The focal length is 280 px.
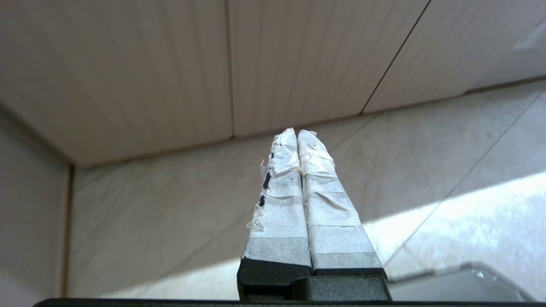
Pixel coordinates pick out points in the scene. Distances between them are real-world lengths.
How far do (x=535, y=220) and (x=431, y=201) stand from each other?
1.061 feet

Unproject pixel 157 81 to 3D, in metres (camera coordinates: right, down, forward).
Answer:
(-0.227, -0.148, 0.545)

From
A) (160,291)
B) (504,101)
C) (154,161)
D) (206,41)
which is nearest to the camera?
(206,41)

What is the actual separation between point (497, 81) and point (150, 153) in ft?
4.021

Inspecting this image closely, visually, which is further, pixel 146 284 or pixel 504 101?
pixel 504 101

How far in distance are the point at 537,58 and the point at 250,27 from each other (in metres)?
1.039

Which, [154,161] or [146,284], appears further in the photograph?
[154,161]

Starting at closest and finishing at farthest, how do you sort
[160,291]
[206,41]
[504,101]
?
[206,41]
[160,291]
[504,101]

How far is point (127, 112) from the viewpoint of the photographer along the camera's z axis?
598 millimetres

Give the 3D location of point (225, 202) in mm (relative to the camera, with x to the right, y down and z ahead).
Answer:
(-131, 130, 770)

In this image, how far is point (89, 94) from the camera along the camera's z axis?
52.4 centimetres

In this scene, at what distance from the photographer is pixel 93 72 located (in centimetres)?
48.3

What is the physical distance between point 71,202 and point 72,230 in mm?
78

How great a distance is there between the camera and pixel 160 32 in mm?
454

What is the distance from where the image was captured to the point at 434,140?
93.9cm

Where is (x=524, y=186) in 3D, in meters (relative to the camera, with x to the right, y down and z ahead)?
(0.814, 0.099, 0.883)

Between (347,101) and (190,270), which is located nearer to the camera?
(190,270)

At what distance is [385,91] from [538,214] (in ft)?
1.995

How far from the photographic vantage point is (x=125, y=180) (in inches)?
30.32

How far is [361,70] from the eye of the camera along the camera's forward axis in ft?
2.305

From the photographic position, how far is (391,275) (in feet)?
2.356

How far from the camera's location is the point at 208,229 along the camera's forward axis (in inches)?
28.79

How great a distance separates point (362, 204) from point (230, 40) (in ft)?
1.893
